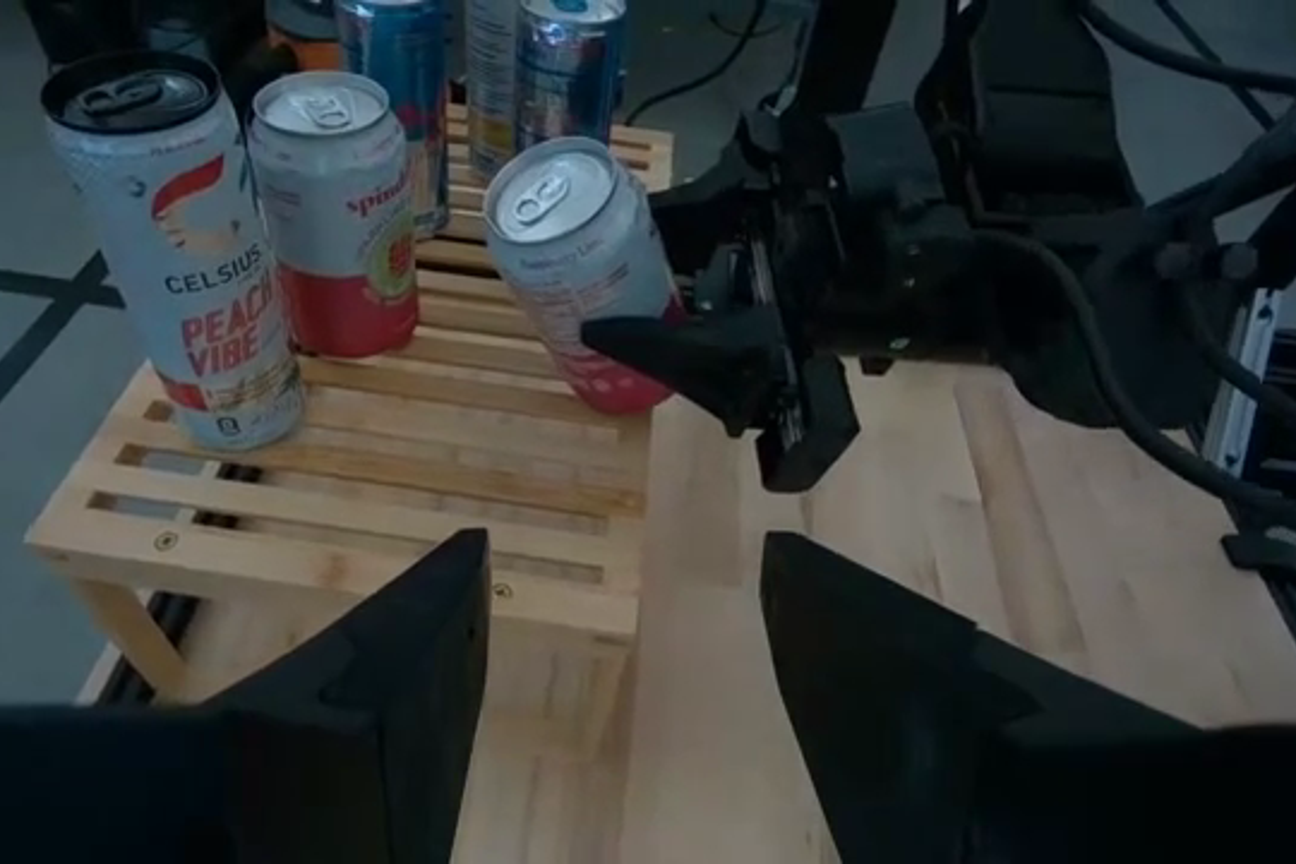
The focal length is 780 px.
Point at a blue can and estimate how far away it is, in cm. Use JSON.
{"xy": [577, 94], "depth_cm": 39.2}
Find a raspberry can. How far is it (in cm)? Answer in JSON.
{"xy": [325, 133], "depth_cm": 31.0}
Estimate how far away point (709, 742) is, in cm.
44.9
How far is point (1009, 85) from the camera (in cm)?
32.5
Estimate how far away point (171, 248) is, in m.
0.261
